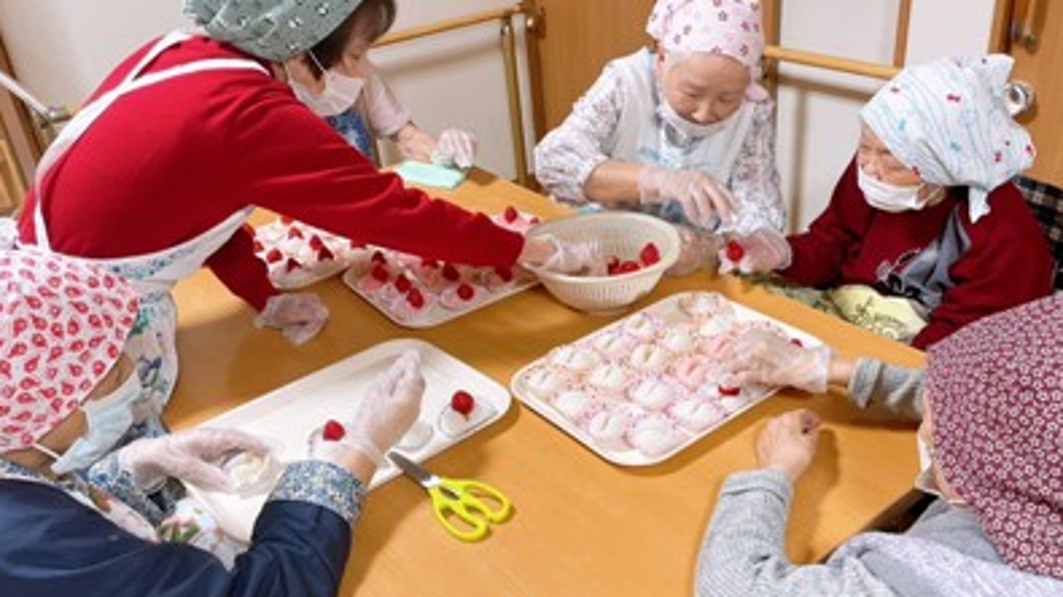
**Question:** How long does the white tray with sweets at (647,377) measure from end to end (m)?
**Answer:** 0.360 m.

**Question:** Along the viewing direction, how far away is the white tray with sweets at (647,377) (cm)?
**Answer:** 149.4 cm, roughly.

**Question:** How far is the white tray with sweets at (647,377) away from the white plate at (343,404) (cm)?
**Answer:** roughly 38.3 cm

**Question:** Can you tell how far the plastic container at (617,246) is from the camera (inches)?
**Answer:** Estimated at 71.0 in.

